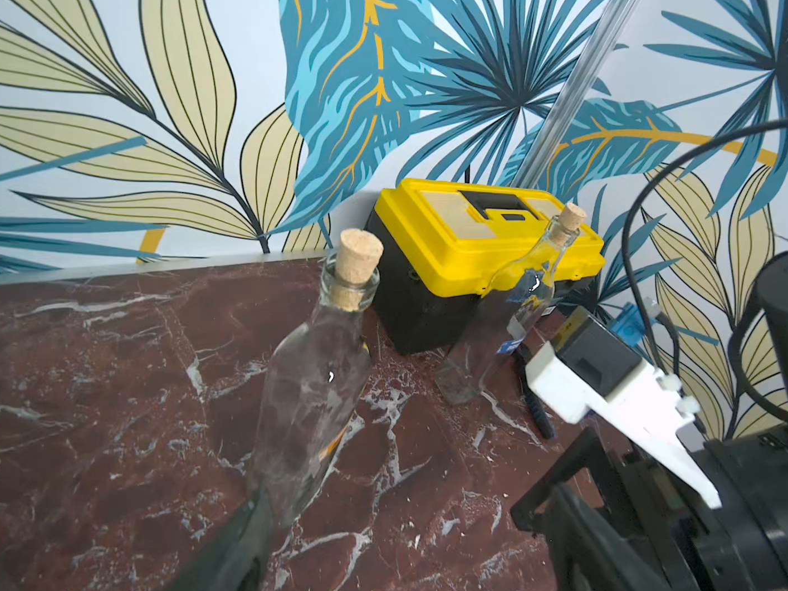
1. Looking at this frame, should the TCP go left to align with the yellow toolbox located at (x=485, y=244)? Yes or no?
No.
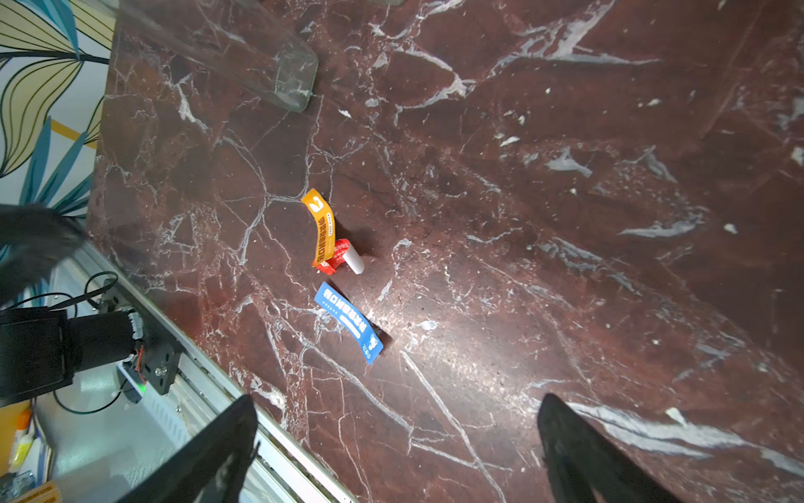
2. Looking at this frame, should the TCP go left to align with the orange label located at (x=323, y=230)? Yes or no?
Yes.
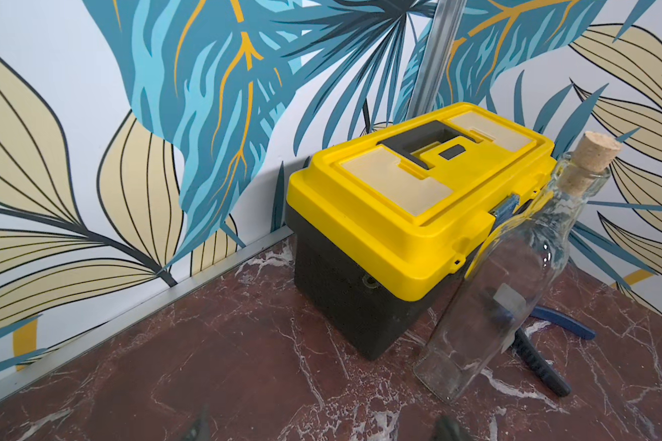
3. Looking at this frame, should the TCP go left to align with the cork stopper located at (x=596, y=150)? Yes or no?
No.
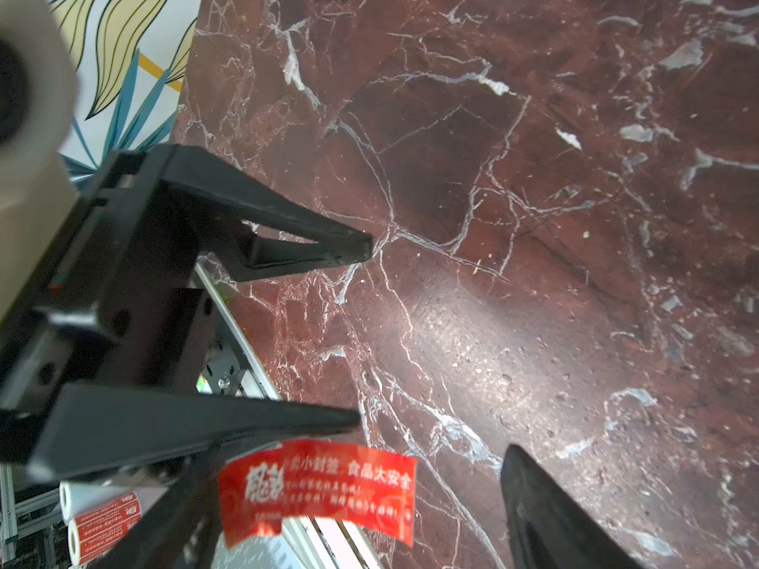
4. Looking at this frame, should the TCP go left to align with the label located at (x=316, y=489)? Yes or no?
Yes.
